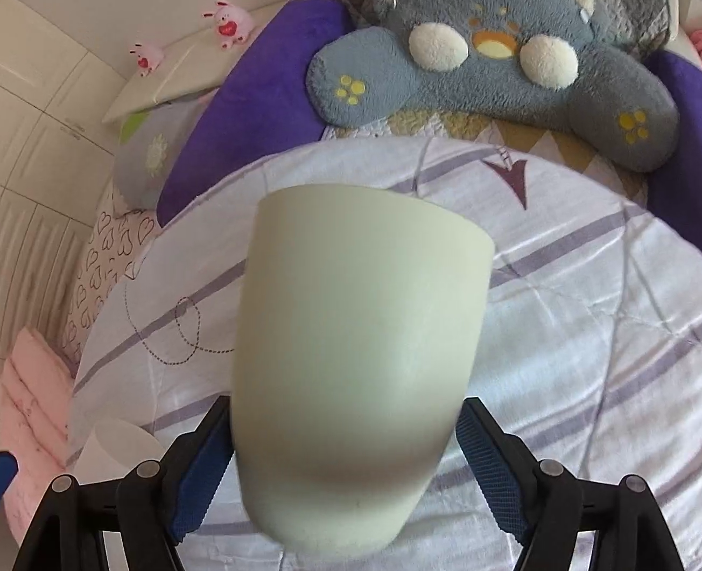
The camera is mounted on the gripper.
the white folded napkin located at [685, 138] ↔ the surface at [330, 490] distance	No white folded napkin in this image
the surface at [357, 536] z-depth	8 centimetres
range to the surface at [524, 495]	6 centimetres
